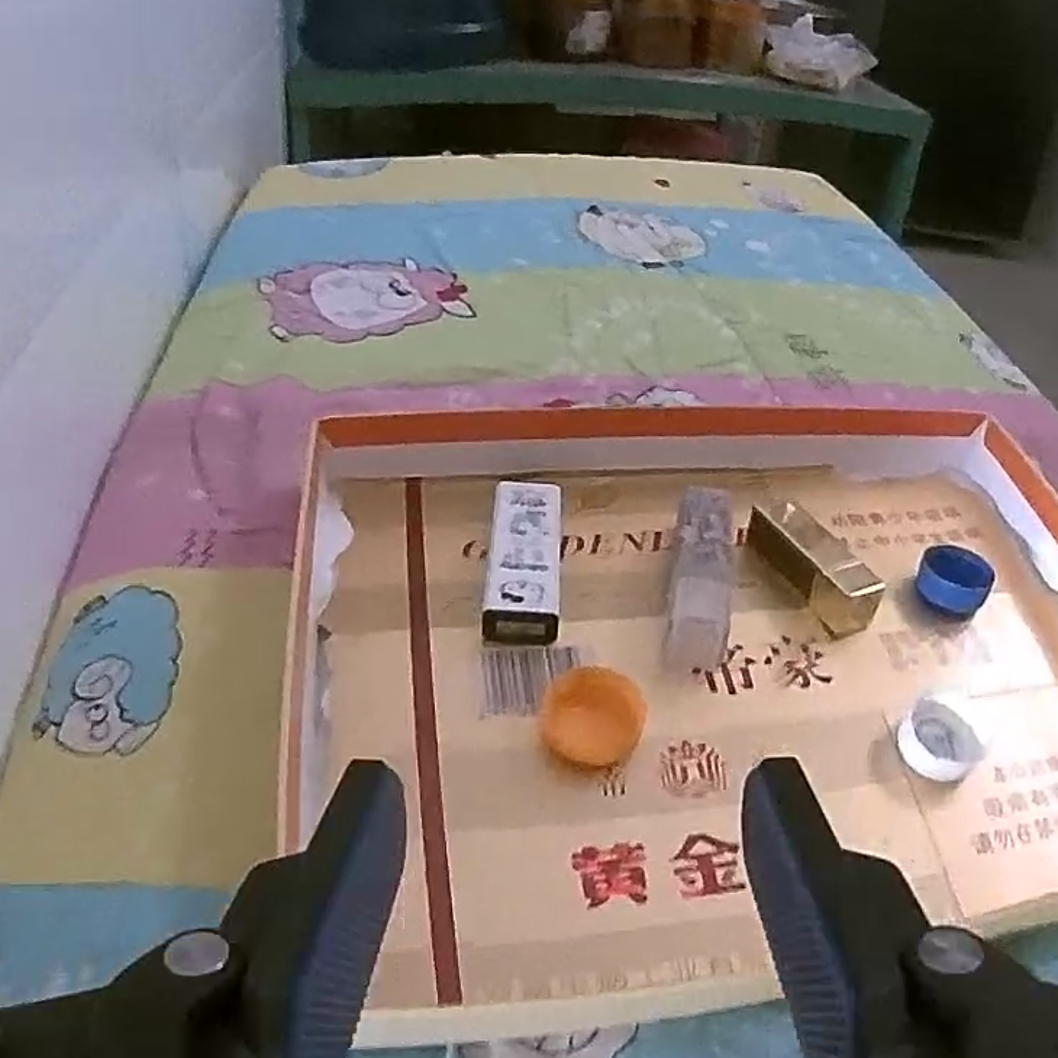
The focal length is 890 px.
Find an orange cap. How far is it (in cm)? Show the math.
Pixel: (592, 716)
Edges: (572, 769), (612, 668)
Apparent size = sqrt((612 - 572)^2 + (769 - 668)^2) = 109 px
True size ≈ 3.3 cm
Distance from the camera = focal length * true size / apparent size = 890 * 3.3 / 109 = 26.9 cm
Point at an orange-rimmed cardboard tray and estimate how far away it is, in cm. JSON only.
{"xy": [664, 419], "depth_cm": 35.7}
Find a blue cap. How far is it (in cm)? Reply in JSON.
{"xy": [954, 579], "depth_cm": 33.1}
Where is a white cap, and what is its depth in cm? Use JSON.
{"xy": [939, 738], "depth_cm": 27.2}
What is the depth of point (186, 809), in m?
0.24
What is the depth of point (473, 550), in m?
0.33
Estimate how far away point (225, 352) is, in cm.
43.0
